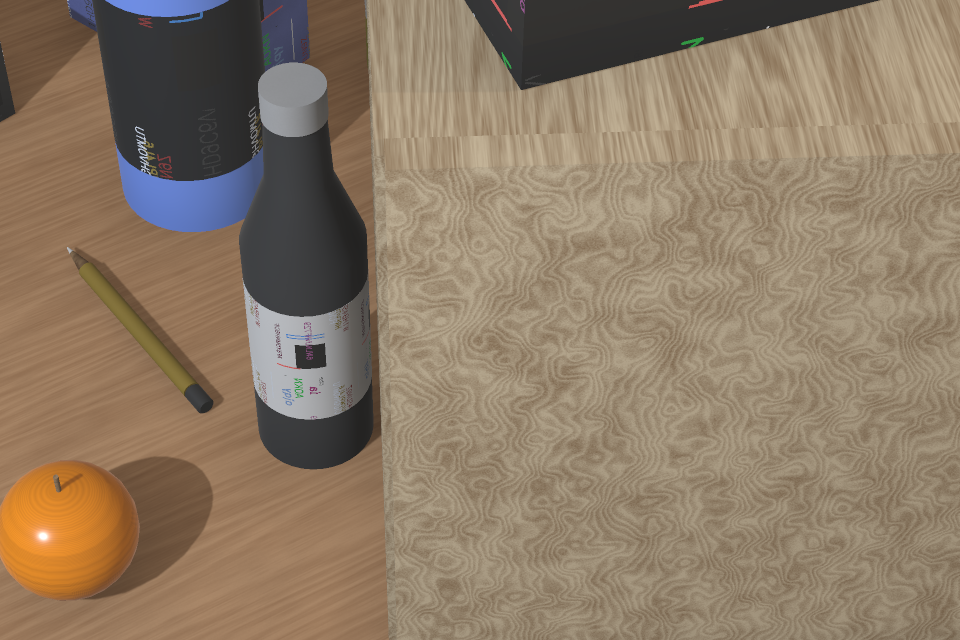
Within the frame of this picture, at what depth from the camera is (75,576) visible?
89.5cm

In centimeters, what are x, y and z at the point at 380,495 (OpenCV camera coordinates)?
(-5.0, 8.9, 97.8)

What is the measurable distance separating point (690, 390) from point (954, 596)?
0.20 metres

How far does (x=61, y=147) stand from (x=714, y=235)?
1.858 feet

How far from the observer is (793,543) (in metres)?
0.84

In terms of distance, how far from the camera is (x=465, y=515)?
0.81 m

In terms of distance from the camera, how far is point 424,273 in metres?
0.70

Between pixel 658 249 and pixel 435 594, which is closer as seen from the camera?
pixel 658 249

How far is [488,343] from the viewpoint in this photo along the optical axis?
2.405ft

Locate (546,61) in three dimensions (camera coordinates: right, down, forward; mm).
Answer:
(24, -92, 688)

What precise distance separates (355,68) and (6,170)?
22.3 centimetres

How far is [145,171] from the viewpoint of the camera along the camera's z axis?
107.6 centimetres

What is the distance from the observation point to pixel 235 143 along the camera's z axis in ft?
3.50

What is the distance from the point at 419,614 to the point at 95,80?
0.48 metres

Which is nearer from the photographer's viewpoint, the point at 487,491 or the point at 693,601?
the point at 487,491

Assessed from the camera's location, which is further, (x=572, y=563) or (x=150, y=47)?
(x=150, y=47)

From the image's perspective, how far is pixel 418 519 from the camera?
2.663 feet
